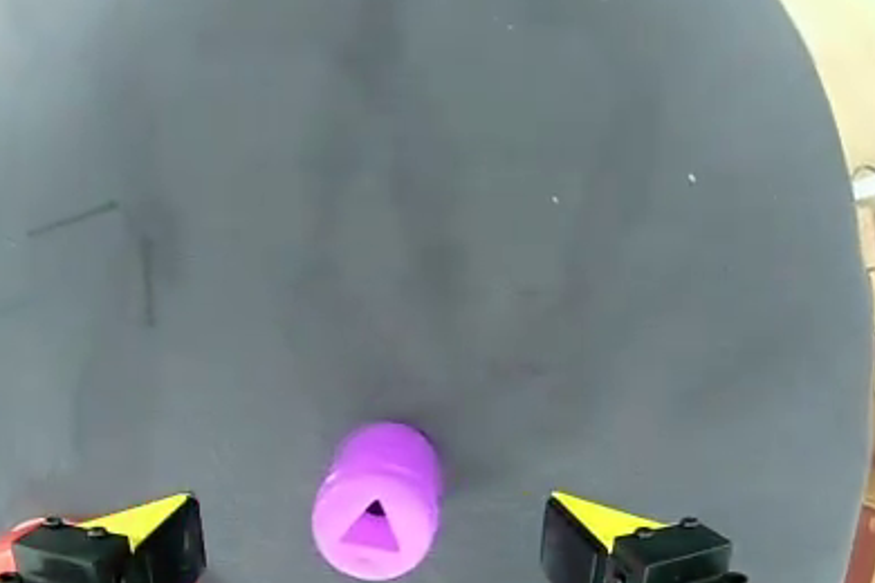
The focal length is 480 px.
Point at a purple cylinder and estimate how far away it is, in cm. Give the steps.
Pixel: (378, 498)
Endpoints: (315, 502), (438, 502)
Apparent span = 438 - 315 = 123 px
Actual span: about 3.1 cm
Distance = focal length * actual span / apparent span = 480 * 3.1 / 123 = 12.1 cm
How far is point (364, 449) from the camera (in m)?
0.129
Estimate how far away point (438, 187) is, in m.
0.156
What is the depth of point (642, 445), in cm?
15.1
